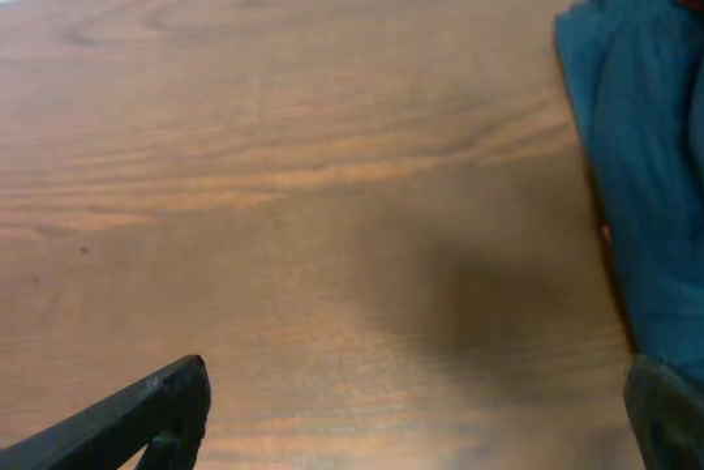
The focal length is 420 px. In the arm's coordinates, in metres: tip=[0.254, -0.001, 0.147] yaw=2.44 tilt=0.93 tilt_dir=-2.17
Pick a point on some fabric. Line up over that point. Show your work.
Fabric: at (699, 76)
Spot straight below the gripper: (450, 431)
Gap right in the image ≈ 0.170 m
Gap up in the image ≈ 0.205 m
Image right, in the arm's axes = (cos(yaw), sin(yaw)) = (cos(2.44), sin(2.44)) = (-0.764, 0.645)
Image up, in the arm's axes = (-sin(yaw), cos(yaw)) = (-0.645, -0.764)
Move = gap right × image right + gap up × image up = 0.170 × (-0.764, 0.645) + 0.205 × (-0.645, -0.764) = (-0.262, -0.047) m
Goal = tip + move = (0.254, -0.001) + (-0.262, -0.047) = (-0.008, -0.048) m
Distance to move = √((-0.262)² + (-0.047)²) = 0.266 m
Lined up to begin with (within 0.02 m)? 0.266 ≥ 0.02, so no
